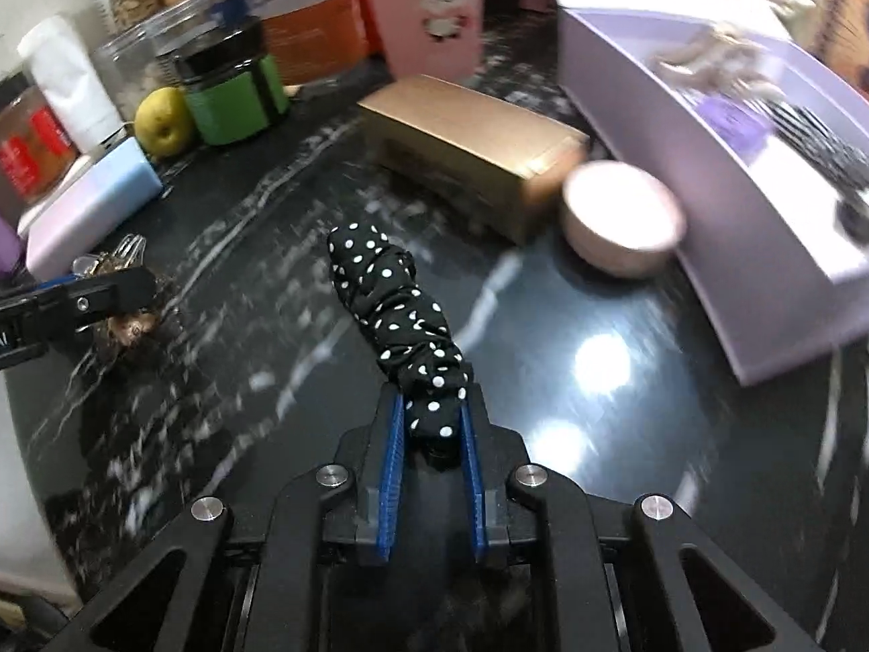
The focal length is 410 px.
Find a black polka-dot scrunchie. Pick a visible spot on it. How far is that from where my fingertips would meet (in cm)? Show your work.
Where the fingertips would meet: at (434, 399), depth: about 12.9 cm
Black polka-dot scrunchie: at (374, 273), depth: about 15.0 cm
Forward = object depth - fingertip depth = 15.0 - 12.9 = 2.1 cm
Right of the fingertips: about -2.2 cm
Down from the fingertips: about -4.1 cm
Distance = sqrt(forward^2 + right^2 + down^2) = sqrt(2.1^2 + (-2.2)^2 + (-4.1)^2) = 5.1 cm
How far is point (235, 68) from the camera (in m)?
0.217
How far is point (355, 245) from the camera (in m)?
0.160
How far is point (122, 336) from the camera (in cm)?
14.2
